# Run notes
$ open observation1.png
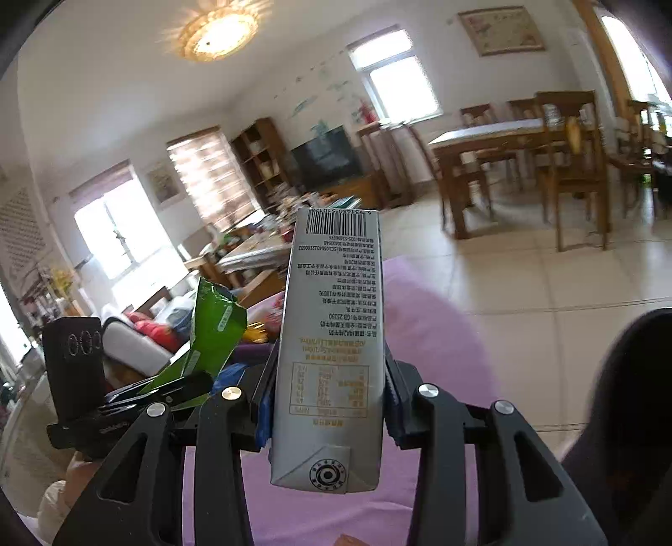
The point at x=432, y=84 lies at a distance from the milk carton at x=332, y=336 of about 3.63 metres.
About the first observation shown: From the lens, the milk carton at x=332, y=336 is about 0.09 metres away.
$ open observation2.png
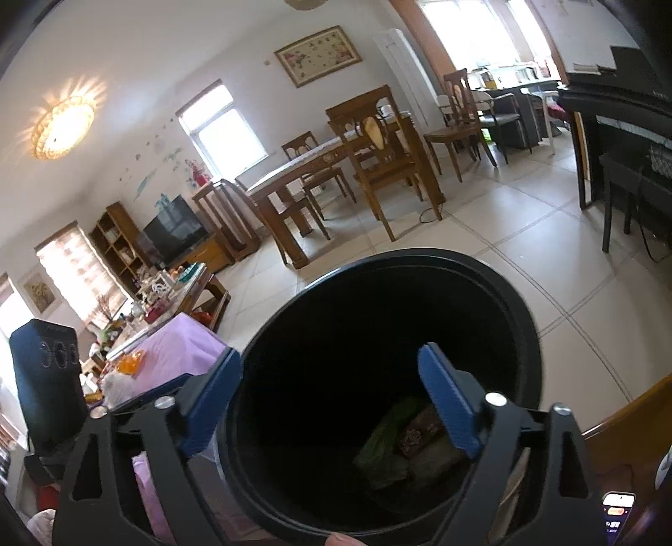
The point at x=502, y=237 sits 1.27 metres from the camera.
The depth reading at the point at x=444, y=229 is 1.63 metres.
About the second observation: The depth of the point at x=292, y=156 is 3.06 metres.
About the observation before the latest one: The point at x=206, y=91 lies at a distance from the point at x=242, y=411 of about 4.65 metres.
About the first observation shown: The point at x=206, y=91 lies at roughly 2.94 metres from the camera.
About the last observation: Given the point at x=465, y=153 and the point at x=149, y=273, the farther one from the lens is the point at x=149, y=273.
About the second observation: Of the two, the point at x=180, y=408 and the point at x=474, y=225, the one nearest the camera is the point at x=180, y=408.
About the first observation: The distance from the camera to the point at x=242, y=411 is 0.08 metres.
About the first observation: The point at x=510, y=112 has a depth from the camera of 2.05 metres.
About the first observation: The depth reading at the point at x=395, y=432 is 0.07 metres.
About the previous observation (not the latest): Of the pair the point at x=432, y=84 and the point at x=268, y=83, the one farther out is the point at x=268, y=83.
